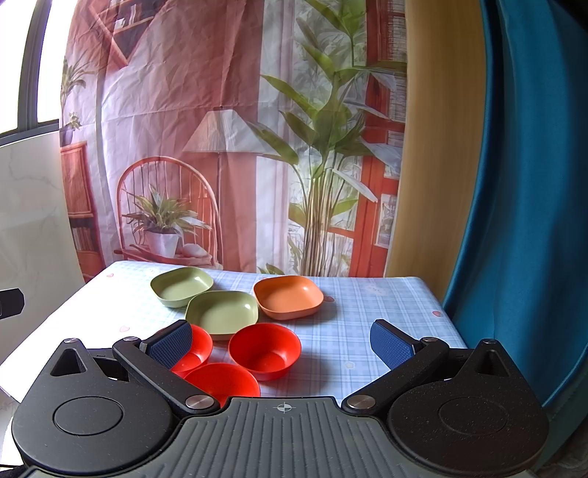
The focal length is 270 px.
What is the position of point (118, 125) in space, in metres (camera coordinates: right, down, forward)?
(-0.546, -0.444, 0.737)

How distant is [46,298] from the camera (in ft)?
3.209

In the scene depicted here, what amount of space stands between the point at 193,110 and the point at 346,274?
2.172 ft

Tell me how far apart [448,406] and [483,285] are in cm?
59.7

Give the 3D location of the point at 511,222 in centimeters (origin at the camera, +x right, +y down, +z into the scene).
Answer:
(49.1, -7.2, 42.8)

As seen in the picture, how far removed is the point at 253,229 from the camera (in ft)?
2.690

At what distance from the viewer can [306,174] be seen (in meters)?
0.722

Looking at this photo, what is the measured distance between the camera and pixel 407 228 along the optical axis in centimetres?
73.0

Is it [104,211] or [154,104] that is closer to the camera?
[154,104]

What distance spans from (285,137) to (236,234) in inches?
12.74

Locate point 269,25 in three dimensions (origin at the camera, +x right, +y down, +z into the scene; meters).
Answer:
(-0.030, -0.628, 0.551)

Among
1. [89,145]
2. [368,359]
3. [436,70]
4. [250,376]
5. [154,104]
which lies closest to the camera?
[250,376]

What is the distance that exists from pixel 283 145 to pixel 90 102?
29.80 inches

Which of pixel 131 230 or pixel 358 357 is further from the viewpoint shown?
pixel 131 230

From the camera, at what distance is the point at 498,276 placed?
0.442m

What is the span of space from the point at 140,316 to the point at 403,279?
70.4 cm

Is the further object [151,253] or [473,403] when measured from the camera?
[151,253]

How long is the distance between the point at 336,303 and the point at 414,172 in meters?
0.415

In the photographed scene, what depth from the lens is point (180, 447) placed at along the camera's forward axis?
0.134 ft

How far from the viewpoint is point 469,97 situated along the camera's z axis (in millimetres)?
537

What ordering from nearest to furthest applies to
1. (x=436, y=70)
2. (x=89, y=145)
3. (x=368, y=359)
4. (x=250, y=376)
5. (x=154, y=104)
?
(x=250, y=376), (x=368, y=359), (x=436, y=70), (x=154, y=104), (x=89, y=145)

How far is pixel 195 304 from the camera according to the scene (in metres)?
0.570

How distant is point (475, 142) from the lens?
1.924 feet
